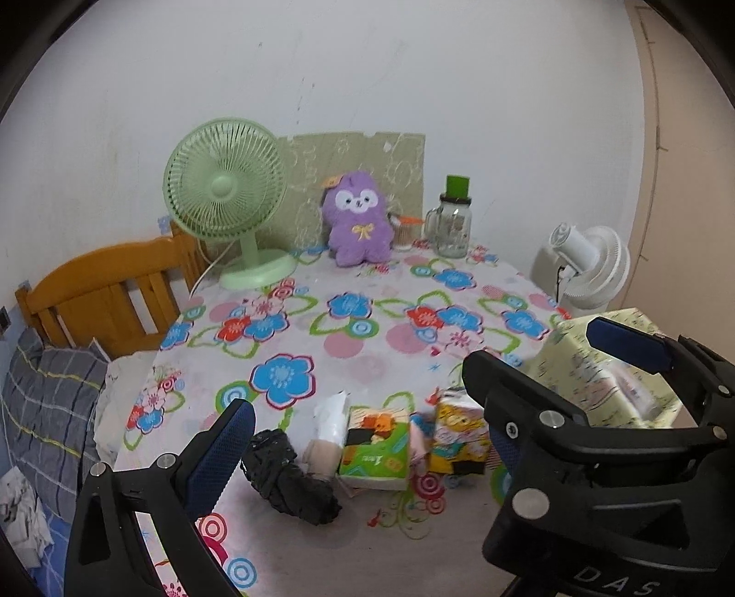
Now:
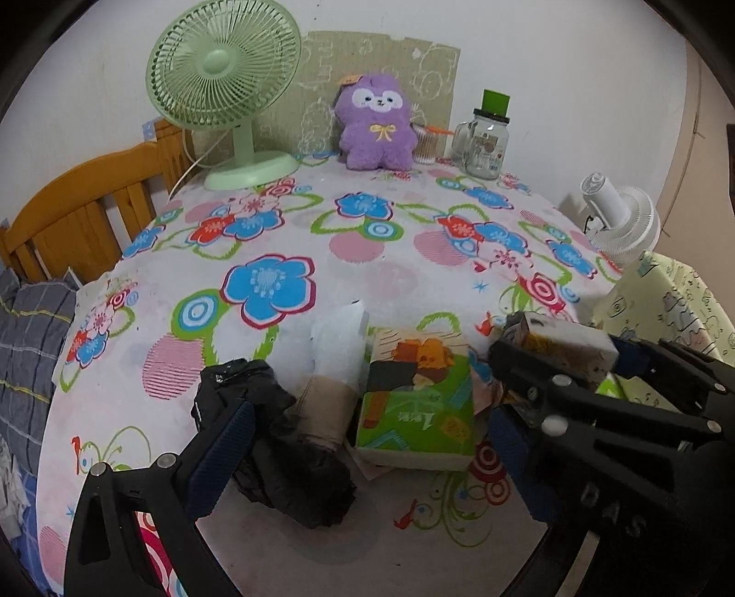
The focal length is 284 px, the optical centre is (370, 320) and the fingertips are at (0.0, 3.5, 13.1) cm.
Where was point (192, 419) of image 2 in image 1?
[242, 472]
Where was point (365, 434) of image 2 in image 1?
[344, 468]
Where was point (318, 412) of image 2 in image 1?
[319, 460]
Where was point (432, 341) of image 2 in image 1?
[384, 415]
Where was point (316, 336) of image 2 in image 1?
[317, 414]
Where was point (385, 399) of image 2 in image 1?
[355, 449]
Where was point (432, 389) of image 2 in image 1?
[382, 443]
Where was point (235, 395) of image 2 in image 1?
[264, 454]
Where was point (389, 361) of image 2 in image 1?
[358, 428]
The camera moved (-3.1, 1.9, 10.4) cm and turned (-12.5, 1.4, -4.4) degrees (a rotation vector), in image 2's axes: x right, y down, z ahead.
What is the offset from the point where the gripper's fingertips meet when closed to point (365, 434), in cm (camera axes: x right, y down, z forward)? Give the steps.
Same point in image 1: (344, 468)
Lens distortion: too large to triangulate
Estimated depth ≈ 11.5 cm
Right of the camera ≈ -0.2 cm
Down from the camera ≈ 4.9 cm
From the fingertips = (right, down, depth) − fingertips = (-0.2, 4.9, 11.5) − (0.0, 3.5, 13.1) = (-0.2, 1.4, -1.6) cm
Between the fingers? yes
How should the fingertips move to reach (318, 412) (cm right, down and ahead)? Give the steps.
Same point in image 1: (319, 460)
Lens distortion: too large to triangulate
Estimated depth ≈ 13.7 cm
Right of the camera ≈ -2.6 cm
Down from the camera ≈ 4.7 cm
From the fingertips = (right, down, depth) − fingertips = (-2.6, 4.7, 13.7) − (0.0, 3.5, 13.1) = (-2.6, 1.2, 0.6) cm
Between the fingers? maybe
